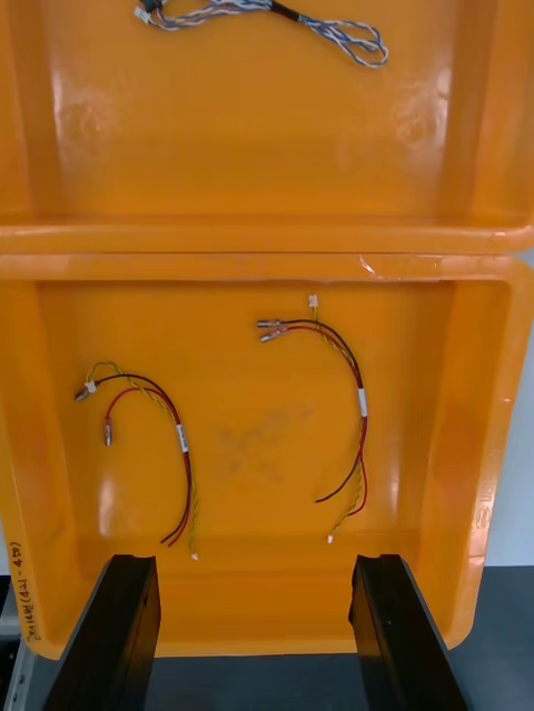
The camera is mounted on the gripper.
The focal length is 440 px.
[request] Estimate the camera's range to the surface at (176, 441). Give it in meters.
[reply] About 0.35 meters
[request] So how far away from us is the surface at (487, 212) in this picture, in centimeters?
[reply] About 29 centimeters
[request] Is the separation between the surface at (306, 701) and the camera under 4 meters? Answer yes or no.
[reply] Yes
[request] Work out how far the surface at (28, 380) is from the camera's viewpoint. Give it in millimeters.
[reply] About 302 millimeters
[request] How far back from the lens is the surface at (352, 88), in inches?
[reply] About 11 inches
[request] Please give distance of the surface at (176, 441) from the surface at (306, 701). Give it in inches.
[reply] About 62 inches
